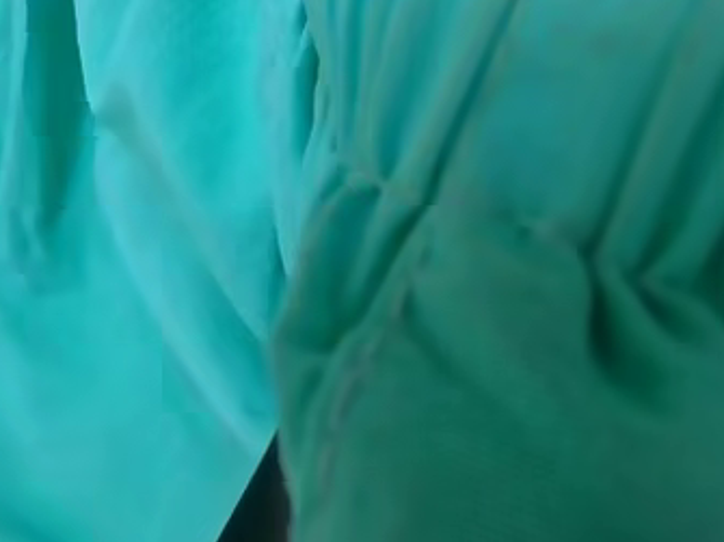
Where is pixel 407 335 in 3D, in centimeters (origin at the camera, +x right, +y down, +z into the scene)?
(0.3, 0.4, 5.7)

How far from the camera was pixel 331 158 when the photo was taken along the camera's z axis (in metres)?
0.070

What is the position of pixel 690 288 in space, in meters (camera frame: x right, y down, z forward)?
(0.022, 0.001, 0.058)

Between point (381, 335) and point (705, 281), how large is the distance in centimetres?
2.2

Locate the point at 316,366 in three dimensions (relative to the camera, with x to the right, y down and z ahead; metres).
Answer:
(-0.003, 0.007, 0.062)

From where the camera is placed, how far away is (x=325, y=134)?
0.246ft

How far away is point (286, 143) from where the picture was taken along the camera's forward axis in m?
0.088

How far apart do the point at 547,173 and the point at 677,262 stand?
10mm

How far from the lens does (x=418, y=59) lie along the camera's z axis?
0.067m

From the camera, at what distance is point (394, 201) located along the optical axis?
64mm

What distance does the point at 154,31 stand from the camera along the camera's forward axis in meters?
0.105

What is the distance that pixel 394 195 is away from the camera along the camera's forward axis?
64 mm

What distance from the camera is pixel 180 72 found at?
10.4 centimetres

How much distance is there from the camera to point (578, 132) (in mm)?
60
